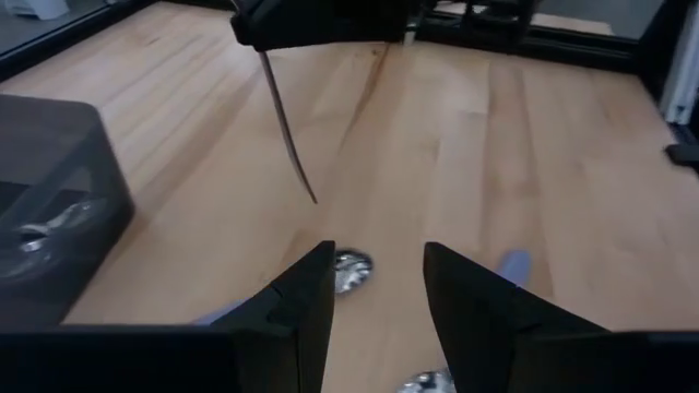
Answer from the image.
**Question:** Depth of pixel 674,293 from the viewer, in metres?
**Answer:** Approx. 0.250m.

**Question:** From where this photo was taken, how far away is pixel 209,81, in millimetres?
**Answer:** Approx. 411mm.

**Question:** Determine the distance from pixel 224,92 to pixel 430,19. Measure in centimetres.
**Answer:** Approx. 31.3cm.

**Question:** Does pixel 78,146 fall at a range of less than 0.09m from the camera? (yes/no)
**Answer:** No.

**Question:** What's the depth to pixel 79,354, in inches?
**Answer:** Approx. 1.3in.

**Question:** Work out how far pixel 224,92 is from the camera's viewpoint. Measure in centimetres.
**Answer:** Approx. 39.6cm.

